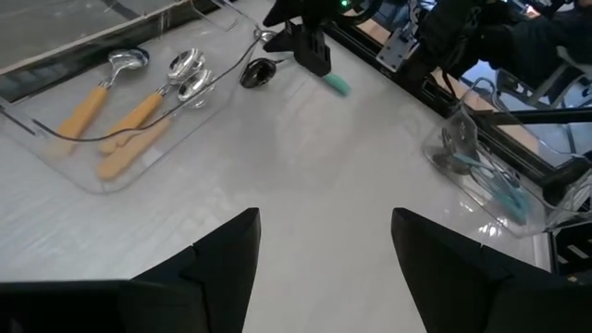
fingers to the spoon at x=188, y=63 forward along the approach axis ... 339 millimetres
the spoon at x=188, y=63 above/below tool axis (wrist cam) ... up 52 millimetres
the orange handle at x=116, y=163 forward distance from tips along the gripper's pointing direction ... 211 millimetres
sideways move to the orange handle at x=116, y=163 ... left 211 millimetres
